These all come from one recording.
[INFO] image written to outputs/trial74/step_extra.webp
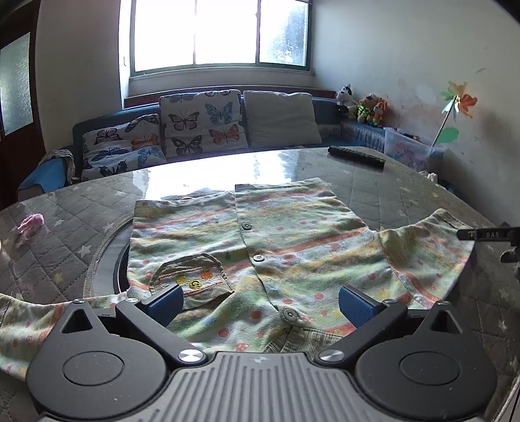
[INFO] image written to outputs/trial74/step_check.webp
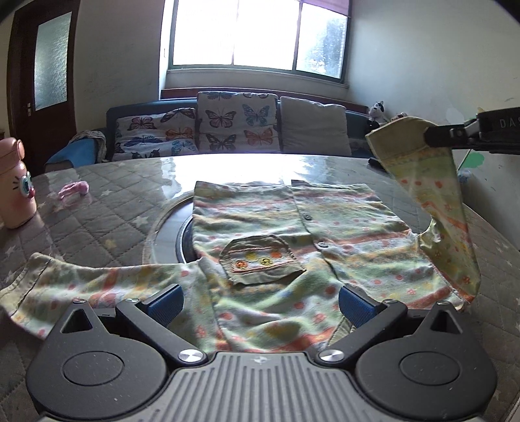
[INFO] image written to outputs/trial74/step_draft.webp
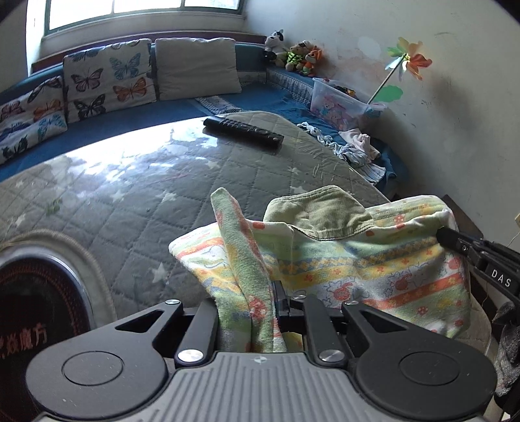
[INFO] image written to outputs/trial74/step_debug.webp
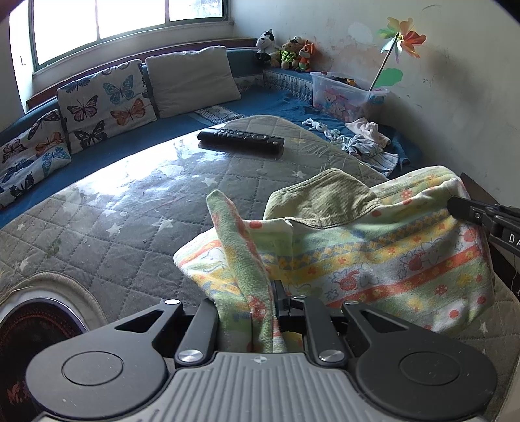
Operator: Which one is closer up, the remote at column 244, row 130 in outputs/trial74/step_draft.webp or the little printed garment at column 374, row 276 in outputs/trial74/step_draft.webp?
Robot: little printed garment
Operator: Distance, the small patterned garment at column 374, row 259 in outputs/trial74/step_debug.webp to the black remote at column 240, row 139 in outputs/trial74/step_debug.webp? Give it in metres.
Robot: 0.325
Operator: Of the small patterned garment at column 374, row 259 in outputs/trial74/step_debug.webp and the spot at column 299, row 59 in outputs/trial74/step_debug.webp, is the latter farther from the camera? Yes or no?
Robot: yes
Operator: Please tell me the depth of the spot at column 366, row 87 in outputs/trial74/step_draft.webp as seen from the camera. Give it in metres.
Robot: 1.310
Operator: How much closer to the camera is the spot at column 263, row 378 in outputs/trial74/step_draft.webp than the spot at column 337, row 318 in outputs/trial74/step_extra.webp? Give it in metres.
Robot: 0.154
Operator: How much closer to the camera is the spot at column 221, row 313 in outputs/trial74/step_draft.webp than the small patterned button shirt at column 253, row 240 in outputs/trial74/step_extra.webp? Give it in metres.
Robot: 0.215
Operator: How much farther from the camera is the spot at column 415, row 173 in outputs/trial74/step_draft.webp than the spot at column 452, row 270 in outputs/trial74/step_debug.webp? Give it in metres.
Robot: 1.092
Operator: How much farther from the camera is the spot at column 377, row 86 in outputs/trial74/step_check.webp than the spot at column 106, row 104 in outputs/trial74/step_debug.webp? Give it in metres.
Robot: 0.904
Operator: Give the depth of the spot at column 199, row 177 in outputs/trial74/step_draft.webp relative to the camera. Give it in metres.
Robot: 0.346
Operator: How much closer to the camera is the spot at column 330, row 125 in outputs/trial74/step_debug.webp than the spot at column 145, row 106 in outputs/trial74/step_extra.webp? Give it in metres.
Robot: 0.295
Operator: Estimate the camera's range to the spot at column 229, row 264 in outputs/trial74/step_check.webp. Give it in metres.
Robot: 0.258
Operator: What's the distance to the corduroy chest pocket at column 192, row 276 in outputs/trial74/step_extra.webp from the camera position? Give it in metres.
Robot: 0.255
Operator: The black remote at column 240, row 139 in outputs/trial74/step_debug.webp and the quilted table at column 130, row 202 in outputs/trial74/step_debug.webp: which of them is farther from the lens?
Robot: black remote
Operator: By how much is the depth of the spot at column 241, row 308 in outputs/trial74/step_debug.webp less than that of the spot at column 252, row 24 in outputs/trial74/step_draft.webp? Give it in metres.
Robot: 1.771
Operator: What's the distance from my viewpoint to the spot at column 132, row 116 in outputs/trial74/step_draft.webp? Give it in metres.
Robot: 1.159
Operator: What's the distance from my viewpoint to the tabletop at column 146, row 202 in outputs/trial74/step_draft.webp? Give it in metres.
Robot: 0.295
